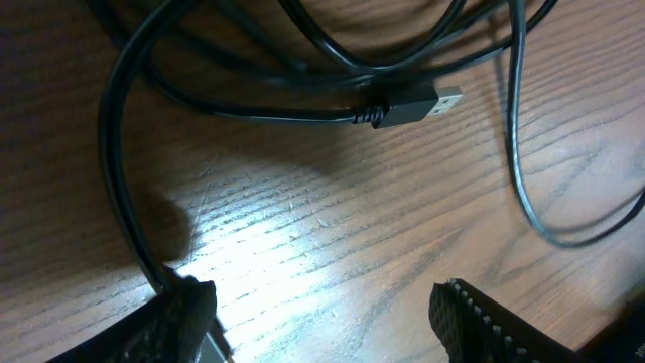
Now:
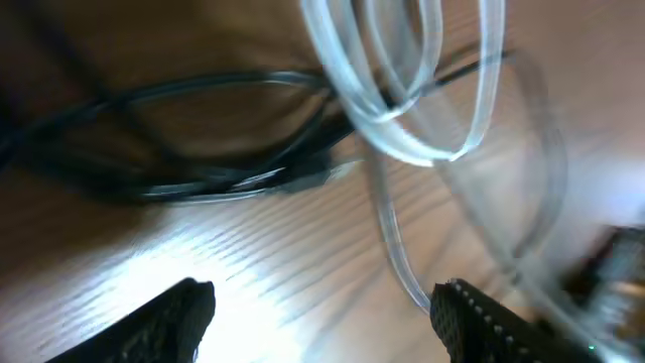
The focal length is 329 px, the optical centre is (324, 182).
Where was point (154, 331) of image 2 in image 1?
on the gripper
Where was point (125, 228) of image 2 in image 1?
[201, 145]
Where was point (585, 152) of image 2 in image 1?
out of view
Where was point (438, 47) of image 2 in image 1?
out of view
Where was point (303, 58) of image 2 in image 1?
out of view
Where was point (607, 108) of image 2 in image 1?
out of view
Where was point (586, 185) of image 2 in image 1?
out of view
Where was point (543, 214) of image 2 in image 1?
out of view
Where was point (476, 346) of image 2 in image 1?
on the gripper
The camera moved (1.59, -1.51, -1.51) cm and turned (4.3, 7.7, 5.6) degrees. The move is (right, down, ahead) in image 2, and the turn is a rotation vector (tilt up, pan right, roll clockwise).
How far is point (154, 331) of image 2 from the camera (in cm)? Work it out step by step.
Same point in image 1: it moves with the camera, so can't triangulate
Depth ≈ 6.9 cm
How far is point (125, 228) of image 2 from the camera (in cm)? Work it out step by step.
Same point in image 1: (201, 145)
Lens distortion: small
With the camera's turn undone = (201, 145) rotated by (-4.3, -7.7, -5.6) degrees = (146, 183)
Shift in y = 183 − 228 = -45 px
Pixels from centre = 183 − 182 = 1 px
Depth = (focal length × move down − pixels from centre × move ahead) ÷ shift = (329 × (-1.51) − 1 × (-1.51)) ÷ (-45) = (-496.79 − (-1.51)) ÷ (-45) = -495.28 ÷ (-45) = 11.0 cm
